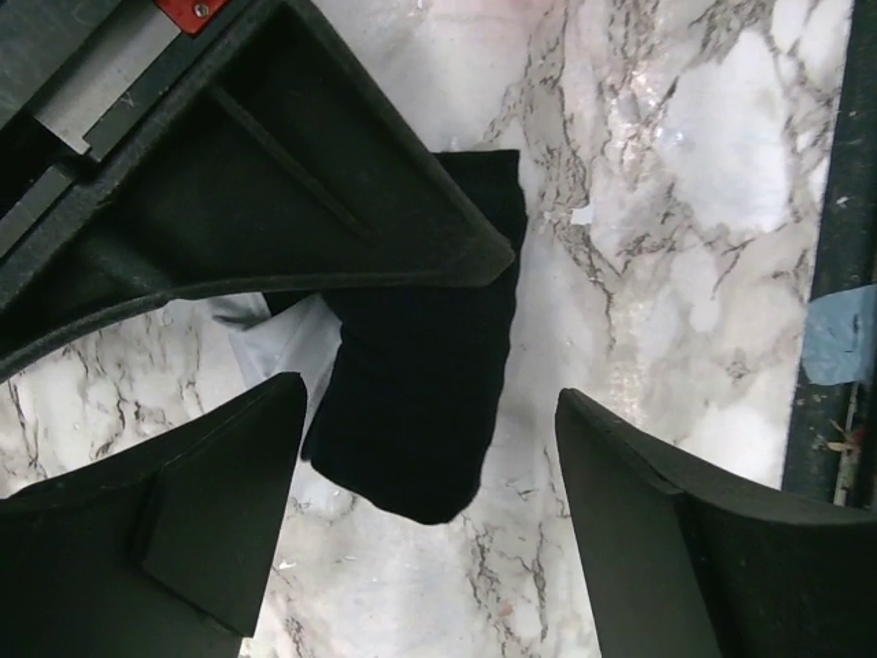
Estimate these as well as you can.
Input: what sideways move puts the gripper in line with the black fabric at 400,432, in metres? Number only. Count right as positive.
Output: -0.006
